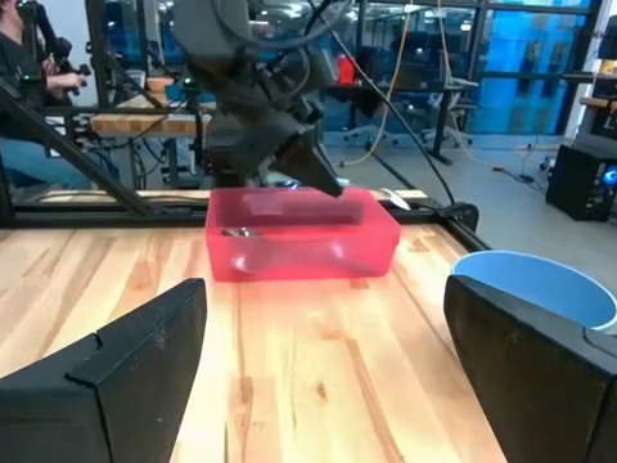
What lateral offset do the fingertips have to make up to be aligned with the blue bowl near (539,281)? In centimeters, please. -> 25.9 cm to the right.
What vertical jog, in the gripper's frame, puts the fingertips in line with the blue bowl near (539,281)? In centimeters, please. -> 16.2 cm down.
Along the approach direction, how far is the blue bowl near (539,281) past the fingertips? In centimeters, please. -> ~31.7 cm.
